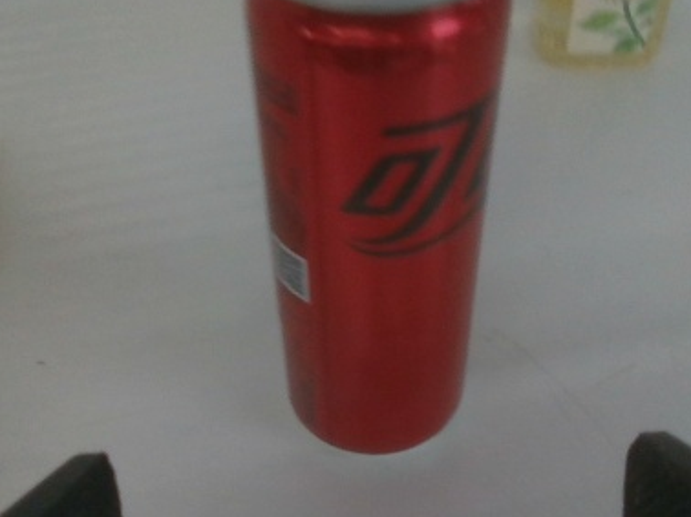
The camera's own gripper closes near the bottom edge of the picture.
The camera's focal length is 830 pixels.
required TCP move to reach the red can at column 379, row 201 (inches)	right: 0 / up: 1 / forward: 3
